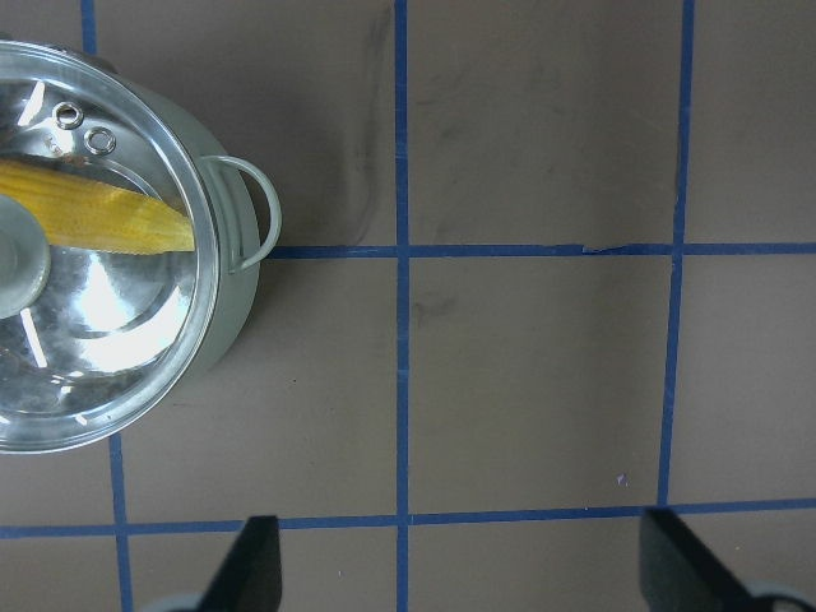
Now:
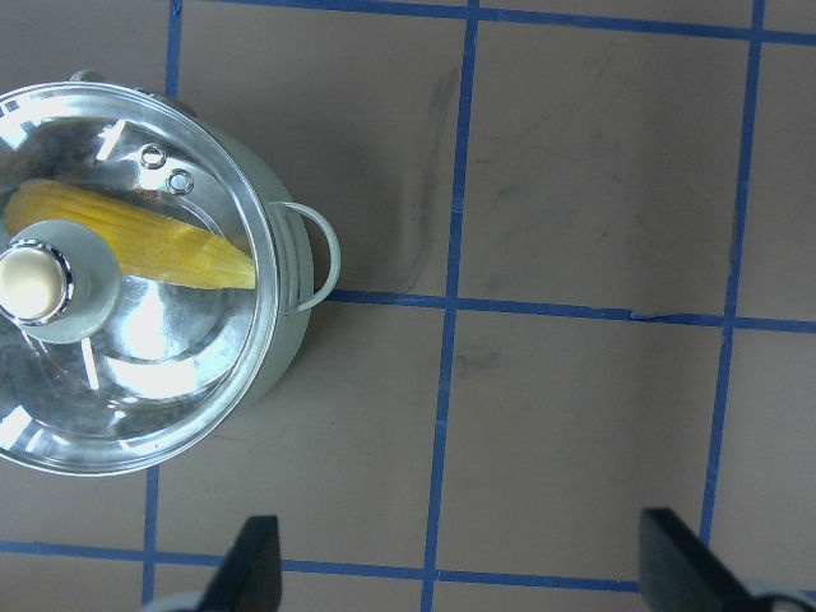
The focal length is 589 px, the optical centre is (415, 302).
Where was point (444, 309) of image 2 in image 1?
[396, 258]
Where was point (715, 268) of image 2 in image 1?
[662, 197]
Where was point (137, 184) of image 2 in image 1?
[59, 149]
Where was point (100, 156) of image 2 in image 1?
[21, 122]
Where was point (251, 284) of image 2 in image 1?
[192, 246]
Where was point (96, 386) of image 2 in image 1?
[43, 363]
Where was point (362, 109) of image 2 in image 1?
[294, 55]
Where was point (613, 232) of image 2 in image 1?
[560, 168]
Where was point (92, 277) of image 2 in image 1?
[17, 248]
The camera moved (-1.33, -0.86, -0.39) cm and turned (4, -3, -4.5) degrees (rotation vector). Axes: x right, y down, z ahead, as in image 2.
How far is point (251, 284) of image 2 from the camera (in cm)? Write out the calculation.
Match in image 1: (192, 246)
Lens distortion: small
Corrected for the turn = (192, 246) rotated by (-4, 3, 4.5) degrees = (231, 272)
Parallax in x = 231 − 251 = -20 px
Pixels from centre = 231 − 415 = -184 px
Depth = (focal length × move right − pixels from centre × move ahead) ÷ parallax = (589 × (-1.33) − (-184) × (-0.39)) ÷ (-20) = (-783.37 − 71.76) ÷ (-20) = -855.13 ÷ (-20) = 42.8 cm
